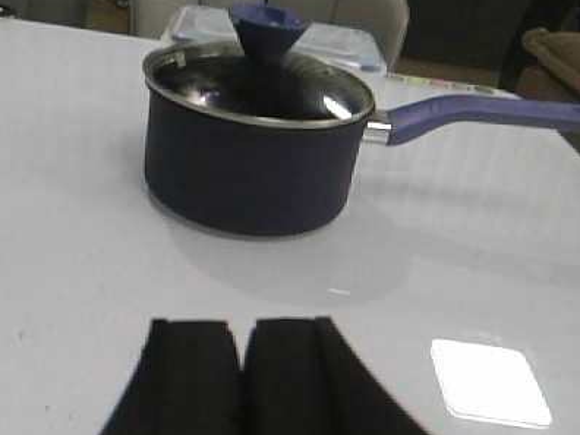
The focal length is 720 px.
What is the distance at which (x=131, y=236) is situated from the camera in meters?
0.48

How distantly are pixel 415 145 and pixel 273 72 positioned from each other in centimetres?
25.0

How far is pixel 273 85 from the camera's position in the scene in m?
0.49

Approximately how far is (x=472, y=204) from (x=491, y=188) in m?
0.04

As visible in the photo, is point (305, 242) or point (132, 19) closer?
point (305, 242)

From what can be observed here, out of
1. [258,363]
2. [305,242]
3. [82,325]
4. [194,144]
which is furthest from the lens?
[305,242]

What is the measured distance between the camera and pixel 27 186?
514mm

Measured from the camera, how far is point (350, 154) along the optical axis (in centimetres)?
51.7

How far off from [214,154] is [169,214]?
0.07m

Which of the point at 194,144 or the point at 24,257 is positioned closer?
the point at 24,257

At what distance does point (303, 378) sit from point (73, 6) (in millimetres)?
1355

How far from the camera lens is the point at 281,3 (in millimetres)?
1339

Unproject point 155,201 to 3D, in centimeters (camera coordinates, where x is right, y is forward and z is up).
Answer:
(-9.9, 52.7, 1.2)

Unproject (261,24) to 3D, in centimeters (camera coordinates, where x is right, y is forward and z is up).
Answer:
(-1.9, 48.5, 13.1)

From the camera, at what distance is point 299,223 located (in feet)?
1.67

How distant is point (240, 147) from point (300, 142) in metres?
0.04

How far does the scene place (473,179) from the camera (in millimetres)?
668

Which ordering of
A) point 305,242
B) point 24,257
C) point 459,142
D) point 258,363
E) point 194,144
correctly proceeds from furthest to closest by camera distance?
point 459,142
point 305,242
point 194,144
point 24,257
point 258,363

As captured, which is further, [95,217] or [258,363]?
[95,217]

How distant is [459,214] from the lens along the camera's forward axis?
600 millimetres

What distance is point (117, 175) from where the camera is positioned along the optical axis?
55.4 centimetres

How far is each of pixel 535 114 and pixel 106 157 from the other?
1.081 ft

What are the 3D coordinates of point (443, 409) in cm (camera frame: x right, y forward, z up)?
(7.9, 39.2, -9.9)
